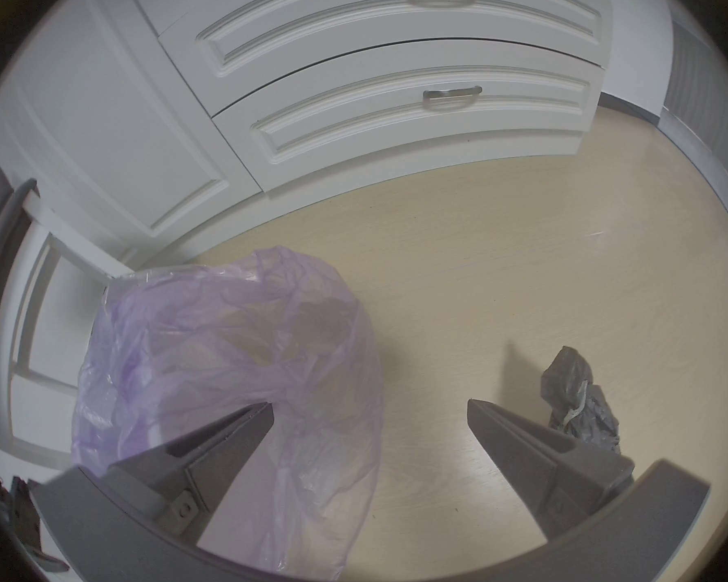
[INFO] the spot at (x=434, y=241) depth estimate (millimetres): 338
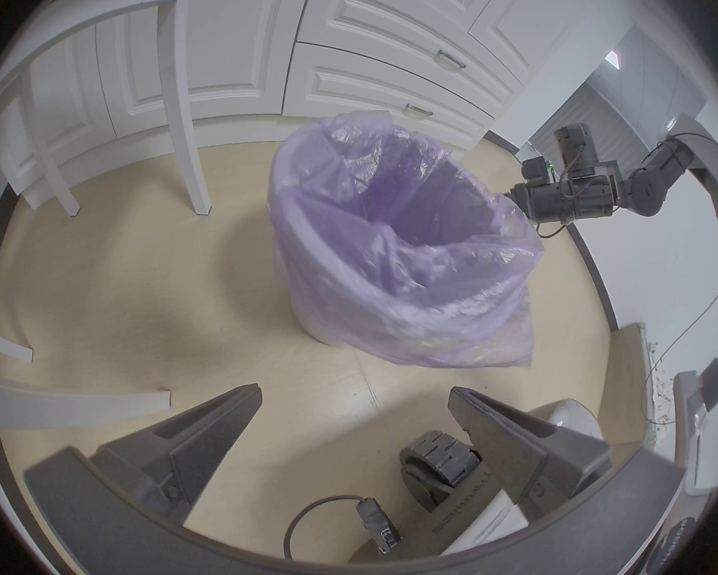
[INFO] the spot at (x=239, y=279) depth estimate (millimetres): 307
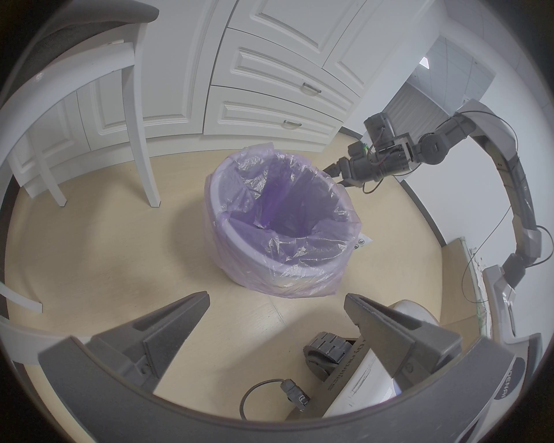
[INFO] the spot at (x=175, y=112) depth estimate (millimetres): 343
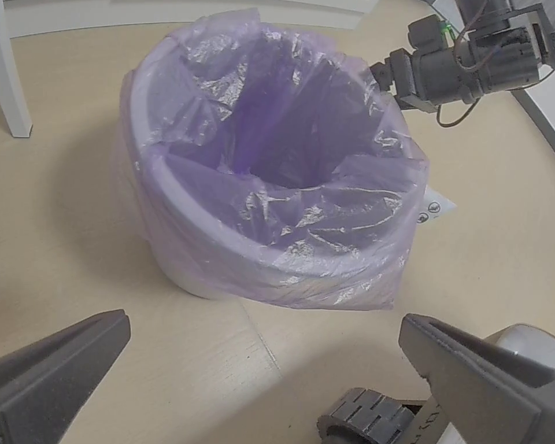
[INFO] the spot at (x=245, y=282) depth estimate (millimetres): 175
